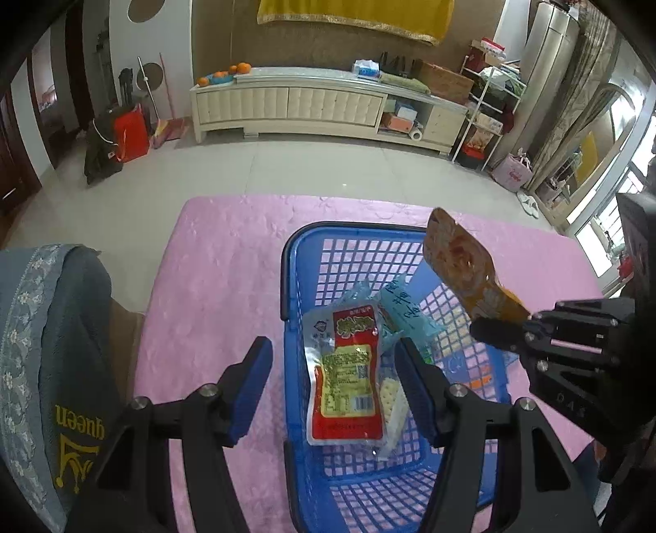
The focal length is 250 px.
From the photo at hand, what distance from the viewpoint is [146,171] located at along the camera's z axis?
1.052 m

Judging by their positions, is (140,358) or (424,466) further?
(140,358)

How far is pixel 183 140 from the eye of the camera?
124.7 centimetres

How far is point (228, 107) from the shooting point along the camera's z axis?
108.1 centimetres

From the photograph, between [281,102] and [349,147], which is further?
[349,147]

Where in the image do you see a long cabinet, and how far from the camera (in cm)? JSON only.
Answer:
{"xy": [312, 102], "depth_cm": 114.8}

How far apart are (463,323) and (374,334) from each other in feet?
0.287

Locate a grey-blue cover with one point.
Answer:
(49,328)

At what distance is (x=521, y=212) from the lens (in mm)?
1384

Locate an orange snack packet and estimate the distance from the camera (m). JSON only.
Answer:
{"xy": [459, 262], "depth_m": 0.139}

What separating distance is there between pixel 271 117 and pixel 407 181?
0.847 metres

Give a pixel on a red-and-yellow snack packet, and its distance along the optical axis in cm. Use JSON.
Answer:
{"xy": [349, 377], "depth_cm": 22.2}

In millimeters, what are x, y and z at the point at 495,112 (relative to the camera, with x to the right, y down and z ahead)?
(1080, -1068, 1122)

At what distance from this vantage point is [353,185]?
1.156 meters

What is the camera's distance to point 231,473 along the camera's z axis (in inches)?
7.29

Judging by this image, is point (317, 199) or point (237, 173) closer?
point (317, 199)

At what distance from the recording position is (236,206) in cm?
38.8

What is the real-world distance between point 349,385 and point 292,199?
31.4cm

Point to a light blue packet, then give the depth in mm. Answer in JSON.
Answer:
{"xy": [406, 312], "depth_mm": 251}

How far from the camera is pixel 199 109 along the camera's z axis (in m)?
1.042

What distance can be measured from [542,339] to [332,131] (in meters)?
1.506

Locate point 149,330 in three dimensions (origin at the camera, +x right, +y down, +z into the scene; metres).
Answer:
(-0.230, 0.071, 0.253)

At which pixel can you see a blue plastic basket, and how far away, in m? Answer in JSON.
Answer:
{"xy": [295, 253], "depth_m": 0.198}
